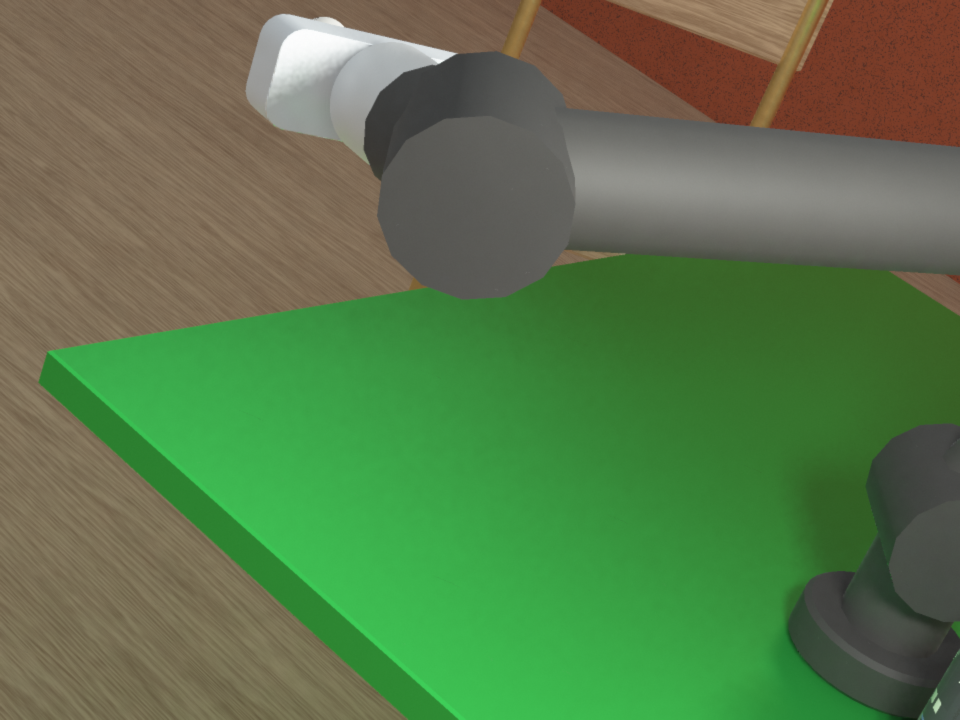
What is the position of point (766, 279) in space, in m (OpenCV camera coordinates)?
(0.299, -0.084, 1.935)

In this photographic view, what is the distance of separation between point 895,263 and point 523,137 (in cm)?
26.6

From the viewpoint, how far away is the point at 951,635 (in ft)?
4.381

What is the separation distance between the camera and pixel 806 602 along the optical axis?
4.293ft

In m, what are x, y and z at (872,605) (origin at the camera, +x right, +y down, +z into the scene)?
(0.271, 0.170, 1.283)

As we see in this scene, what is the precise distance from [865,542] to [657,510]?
195 millimetres

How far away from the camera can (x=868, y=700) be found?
127.2cm

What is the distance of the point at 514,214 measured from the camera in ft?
2.970

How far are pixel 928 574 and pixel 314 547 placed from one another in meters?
0.408

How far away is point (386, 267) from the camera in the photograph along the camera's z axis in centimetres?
320.9

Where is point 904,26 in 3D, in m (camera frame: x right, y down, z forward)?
(0.984, -0.773, 4.299)

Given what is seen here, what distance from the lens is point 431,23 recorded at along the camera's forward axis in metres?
4.539

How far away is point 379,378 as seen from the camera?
1.438 metres

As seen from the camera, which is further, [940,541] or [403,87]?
[940,541]

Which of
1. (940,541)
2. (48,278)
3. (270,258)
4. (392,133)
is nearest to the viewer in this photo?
(392,133)

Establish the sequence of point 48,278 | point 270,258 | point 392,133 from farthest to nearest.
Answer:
point 270,258
point 48,278
point 392,133

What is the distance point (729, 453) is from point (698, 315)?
26.6cm

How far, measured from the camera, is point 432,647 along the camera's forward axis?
115.5 centimetres

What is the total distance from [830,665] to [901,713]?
58 mm

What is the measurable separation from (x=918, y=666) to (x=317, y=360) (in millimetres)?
499

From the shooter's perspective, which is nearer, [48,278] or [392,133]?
[392,133]

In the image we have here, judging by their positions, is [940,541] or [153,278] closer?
[940,541]

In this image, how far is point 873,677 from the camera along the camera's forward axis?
4.149 ft
